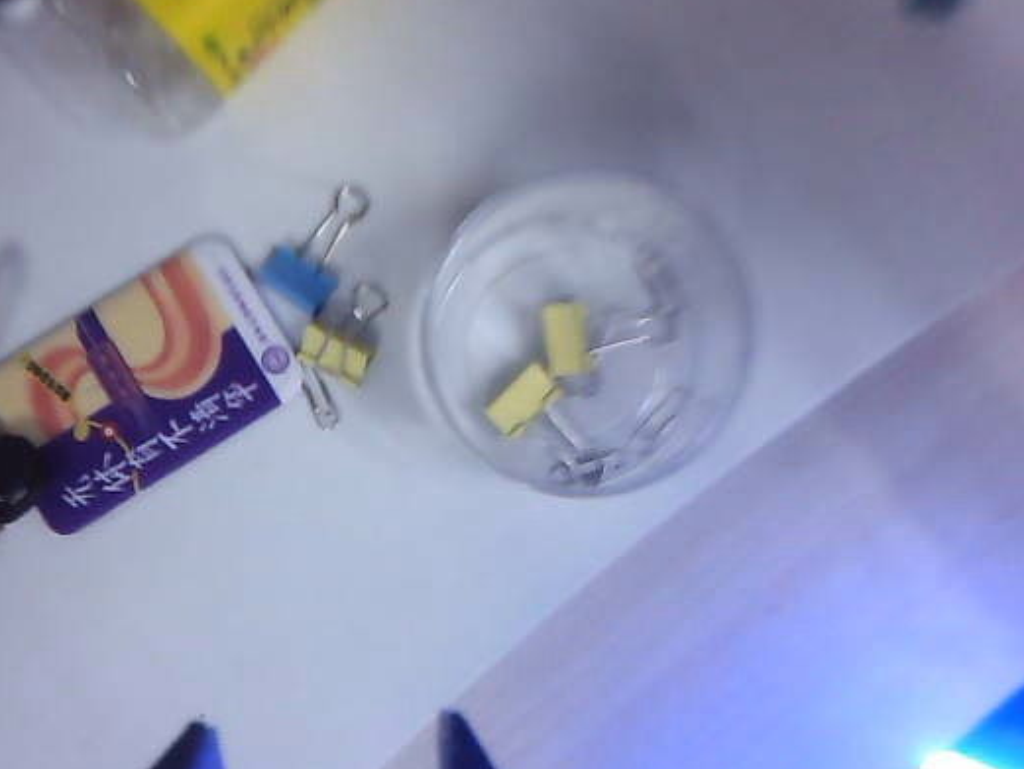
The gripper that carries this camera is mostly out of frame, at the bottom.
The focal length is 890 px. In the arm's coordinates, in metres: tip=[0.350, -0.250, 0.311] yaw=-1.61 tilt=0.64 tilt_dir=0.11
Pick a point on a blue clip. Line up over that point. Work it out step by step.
Blue clip: at (295, 280)
Spot straight below the gripper: (459, 572)
Error right in the picture: about -0.060 m
Error up in the picture: about 0.106 m
Picture right, in the arm's axes = (cos(yaw), sin(yaw)) = (cos(-1.61), sin(-1.61)) = (-0.039, -0.999)
Picture up, in the arm's axes = (-sin(yaw), cos(yaw)) = (0.999, -0.039)
Move = error right * picture right + error up * picture up = -0.060 * (-0.039, -0.999) + 0.106 * (0.999, -0.039) = (0.108, 0.056) m
New position = tip + move = (0.350, -0.250) + (0.108, 0.056) = (0.458, -0.194) m
Distance to move = sqrt(0.108^2 + 0.056^2) = 0.122 m
Already lined up (within 0.02 m)? 0.122 >= 0.02, so no
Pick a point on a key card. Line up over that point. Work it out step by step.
Key card: at (136, 396)
Spot straight below the gripper: (459, 572)
Error right in the picture: about -0.121 m
Error up in the picture: about 0.062 m
Picture right, in the arm's axes = (cos(yaw), sin(yaw)) = (cos(-1.61), sin(-1.61)) = (-0.039, -0.999)
Picture up, in the arm's axes = (-sin(yaw), cos(yaw)) = (0.999, -0.039)
Move = error right * picture right + error up * picture up = -0.121 * (-0.039, -0.999) + 0.062 * (0.999, -0.039) = (0.067, 0.118) m
New position = tip + move = (0.350, -0.250) + (0.067, 0.118) = (0.417, -0.132) m
Distance to move = sqrt(0.067^2 + 0.118^2) = 0.136 m
Already lined up (within 0.02 m)? 0.136 >= 0.02, so no
